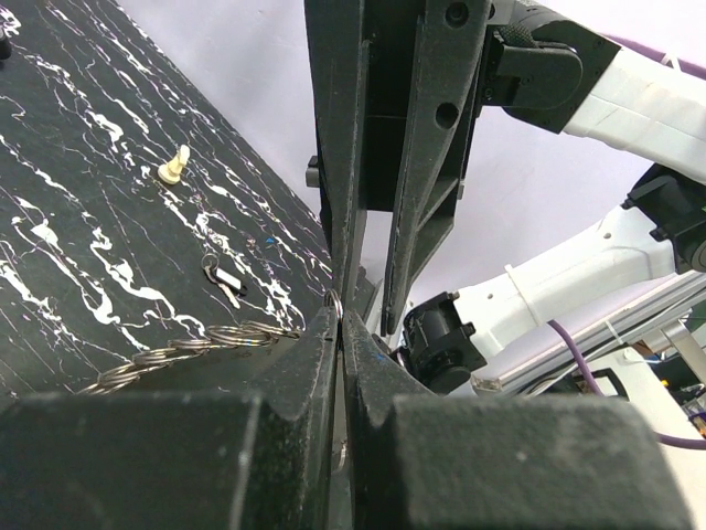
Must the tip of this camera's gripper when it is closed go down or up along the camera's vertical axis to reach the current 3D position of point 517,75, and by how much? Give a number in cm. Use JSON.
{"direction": "up", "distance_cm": 12.1}

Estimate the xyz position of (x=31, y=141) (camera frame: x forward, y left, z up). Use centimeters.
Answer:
(36.9, 27.1, 10.9)

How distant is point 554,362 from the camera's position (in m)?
0.73

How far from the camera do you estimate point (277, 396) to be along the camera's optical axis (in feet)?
0.25

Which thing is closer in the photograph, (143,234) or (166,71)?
(143,234)

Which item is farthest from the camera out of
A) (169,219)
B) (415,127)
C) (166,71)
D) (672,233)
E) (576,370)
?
(576,370)

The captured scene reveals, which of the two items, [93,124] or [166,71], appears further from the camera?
[166,71]

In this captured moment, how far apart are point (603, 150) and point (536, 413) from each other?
2.328 feet

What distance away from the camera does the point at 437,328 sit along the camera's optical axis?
45.1 centimetres

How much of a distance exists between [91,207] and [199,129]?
27.4cm

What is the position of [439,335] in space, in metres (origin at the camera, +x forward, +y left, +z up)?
(0.445, -0.097, -0.068)

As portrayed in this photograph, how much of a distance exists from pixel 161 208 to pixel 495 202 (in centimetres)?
49.1

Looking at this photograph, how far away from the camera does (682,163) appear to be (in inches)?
12.65

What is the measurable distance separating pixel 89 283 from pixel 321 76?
264 mm

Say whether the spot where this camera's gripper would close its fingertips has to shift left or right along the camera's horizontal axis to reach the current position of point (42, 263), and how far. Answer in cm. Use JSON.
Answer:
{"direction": "left", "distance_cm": 21.6}

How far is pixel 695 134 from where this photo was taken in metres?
0.30

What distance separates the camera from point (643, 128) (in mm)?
293

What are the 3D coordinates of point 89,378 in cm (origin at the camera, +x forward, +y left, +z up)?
(28.3, 16.8, -7.2)

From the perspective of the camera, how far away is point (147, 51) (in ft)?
2.10

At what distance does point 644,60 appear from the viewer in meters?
0.27

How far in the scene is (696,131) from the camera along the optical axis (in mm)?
303

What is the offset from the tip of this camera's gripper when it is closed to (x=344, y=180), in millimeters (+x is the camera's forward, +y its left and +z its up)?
(10, -2, 51)

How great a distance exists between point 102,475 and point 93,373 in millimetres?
302

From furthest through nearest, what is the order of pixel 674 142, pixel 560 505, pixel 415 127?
pixel 674 142 → pixel 415 127 → pixel 560 505

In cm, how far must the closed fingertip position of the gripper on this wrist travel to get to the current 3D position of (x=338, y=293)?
1.2

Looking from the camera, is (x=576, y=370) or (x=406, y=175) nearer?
(x=406, y=175)

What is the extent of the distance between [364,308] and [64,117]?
0.45 metres
